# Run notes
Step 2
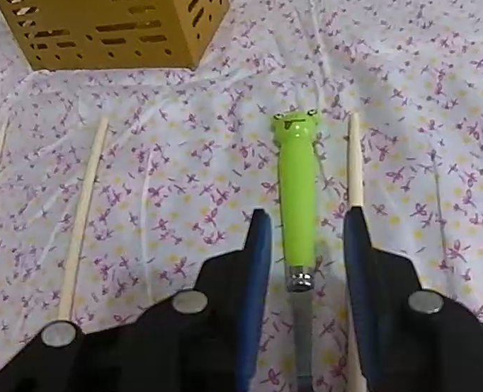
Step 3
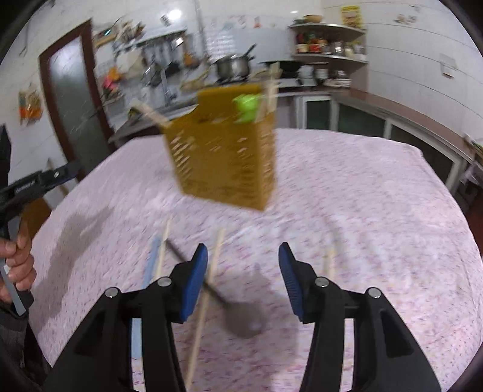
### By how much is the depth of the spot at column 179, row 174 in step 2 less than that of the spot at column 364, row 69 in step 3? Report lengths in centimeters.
91.3 cm

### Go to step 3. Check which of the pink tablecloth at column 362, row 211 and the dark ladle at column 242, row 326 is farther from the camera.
The pink tablecloth

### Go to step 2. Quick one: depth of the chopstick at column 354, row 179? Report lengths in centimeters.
18.1 cm

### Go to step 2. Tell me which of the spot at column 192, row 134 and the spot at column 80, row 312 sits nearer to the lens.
The spot at column 80, row 312

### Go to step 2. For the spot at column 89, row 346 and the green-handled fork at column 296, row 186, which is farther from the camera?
The green-handled fork at column 296, row 186

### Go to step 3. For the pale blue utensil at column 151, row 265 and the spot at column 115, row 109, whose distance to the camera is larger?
The spot at column 115, row 109

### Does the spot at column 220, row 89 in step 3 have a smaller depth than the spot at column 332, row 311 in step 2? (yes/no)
No

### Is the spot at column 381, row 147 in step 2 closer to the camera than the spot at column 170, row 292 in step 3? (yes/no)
No

